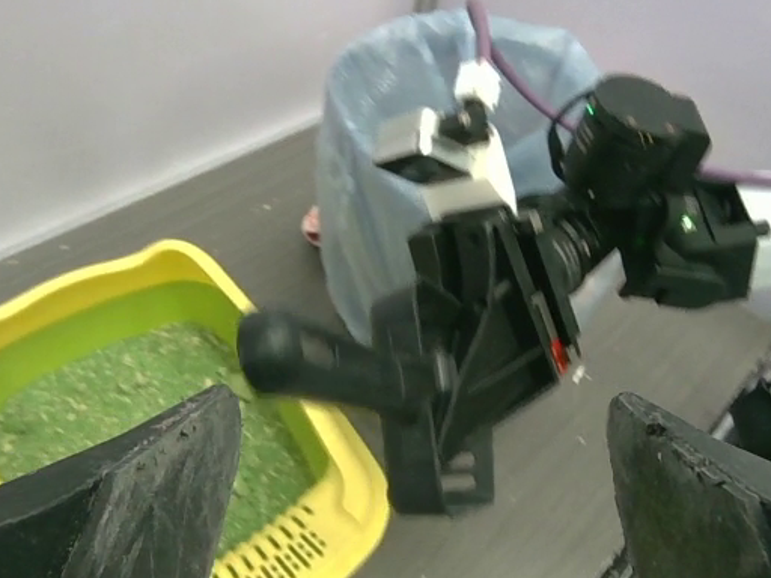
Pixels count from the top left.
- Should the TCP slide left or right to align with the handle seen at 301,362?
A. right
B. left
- B
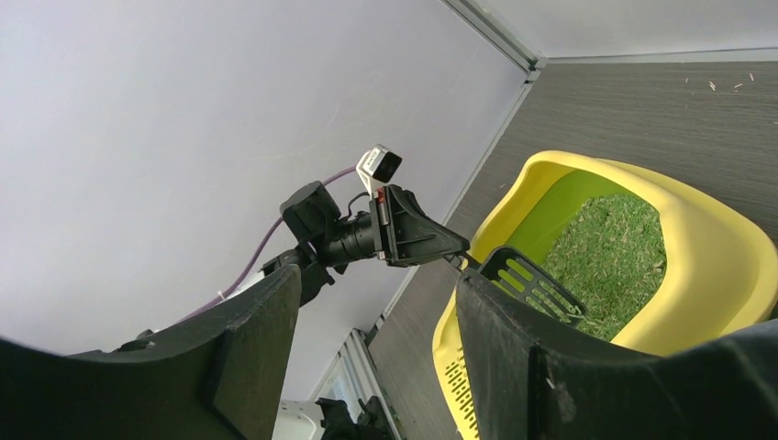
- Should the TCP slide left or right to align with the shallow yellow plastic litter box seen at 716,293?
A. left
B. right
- B
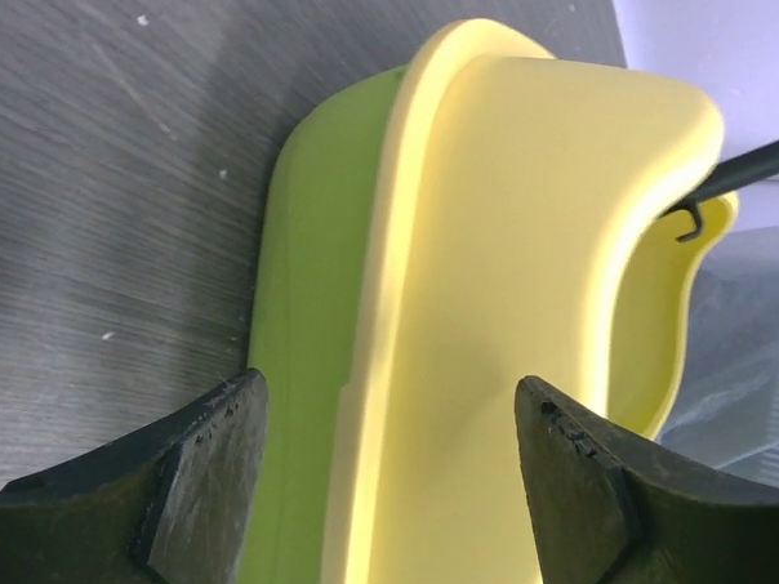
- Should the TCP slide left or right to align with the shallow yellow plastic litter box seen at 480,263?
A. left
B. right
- B
